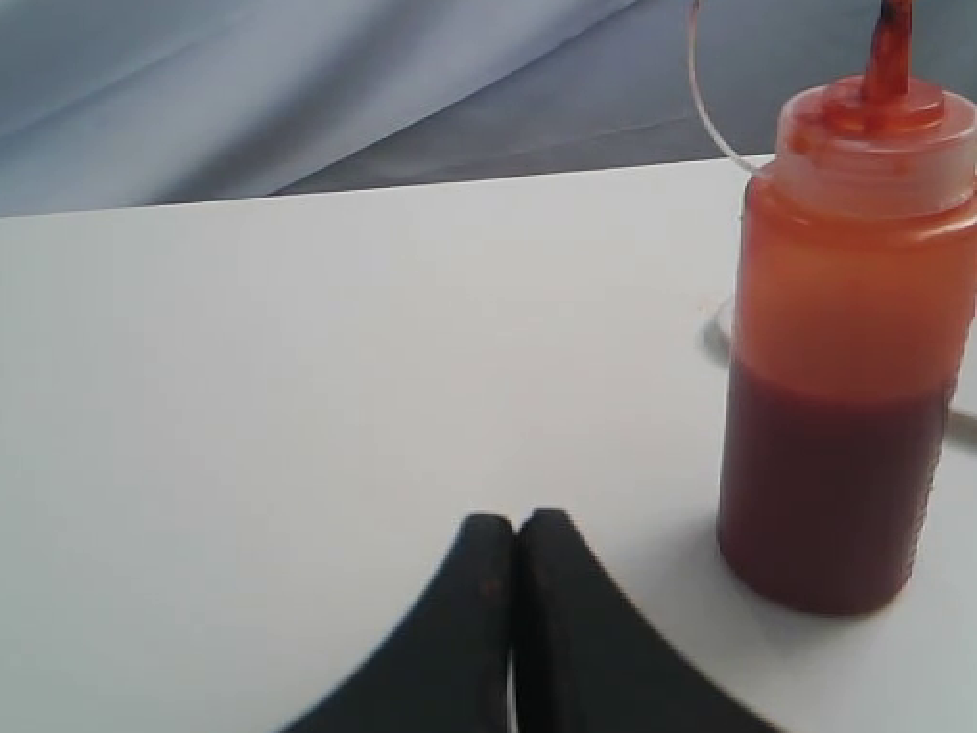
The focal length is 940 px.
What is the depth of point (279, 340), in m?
0.530
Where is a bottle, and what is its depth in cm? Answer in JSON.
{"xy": [872, 215], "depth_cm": 26.7}
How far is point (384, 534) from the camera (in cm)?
39.4
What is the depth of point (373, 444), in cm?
44.6
